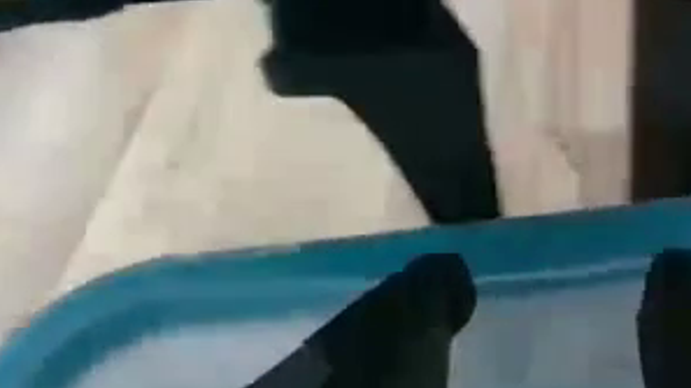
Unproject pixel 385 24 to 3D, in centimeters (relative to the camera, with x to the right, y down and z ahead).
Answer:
(0.6, -2.5, 11.0)

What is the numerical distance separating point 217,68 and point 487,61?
0.077m

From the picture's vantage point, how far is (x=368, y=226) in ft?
0.583

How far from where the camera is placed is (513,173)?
17.4cm

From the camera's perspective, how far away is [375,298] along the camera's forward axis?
8.7 cm

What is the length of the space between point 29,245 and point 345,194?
75mm

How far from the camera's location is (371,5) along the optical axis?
0.355 ft

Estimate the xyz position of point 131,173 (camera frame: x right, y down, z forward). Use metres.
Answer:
(-0.052, -0.006, 0.201)

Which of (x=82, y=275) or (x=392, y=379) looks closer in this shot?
(x=392, y=379)

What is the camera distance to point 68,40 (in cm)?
24.3

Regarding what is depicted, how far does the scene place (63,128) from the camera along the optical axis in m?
0.216

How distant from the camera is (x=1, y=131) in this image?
8.67 inches

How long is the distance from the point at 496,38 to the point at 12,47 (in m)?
0.148

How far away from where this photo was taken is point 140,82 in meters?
0.224

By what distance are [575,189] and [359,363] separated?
0.362ft

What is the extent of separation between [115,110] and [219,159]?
0.038 meters

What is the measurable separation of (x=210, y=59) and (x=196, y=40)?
0.011 meters

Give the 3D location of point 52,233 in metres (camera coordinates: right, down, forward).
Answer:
(-0.068, 0.009, 0.193)

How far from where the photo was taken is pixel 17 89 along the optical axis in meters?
0.231
